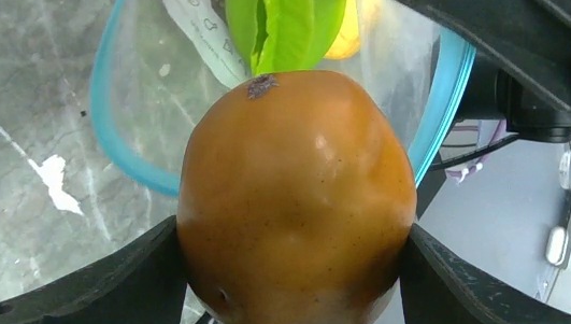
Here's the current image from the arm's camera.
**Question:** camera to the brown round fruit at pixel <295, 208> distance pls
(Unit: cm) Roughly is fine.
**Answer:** 11

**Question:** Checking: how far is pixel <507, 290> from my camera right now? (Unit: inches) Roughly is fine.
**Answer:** 3

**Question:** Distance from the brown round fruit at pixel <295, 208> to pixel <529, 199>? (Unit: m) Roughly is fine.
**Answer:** 0.67

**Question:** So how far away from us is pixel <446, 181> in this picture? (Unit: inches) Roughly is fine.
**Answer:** 19

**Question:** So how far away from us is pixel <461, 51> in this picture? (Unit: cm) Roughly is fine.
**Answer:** 16

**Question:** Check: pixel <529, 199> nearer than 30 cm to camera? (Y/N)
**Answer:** N

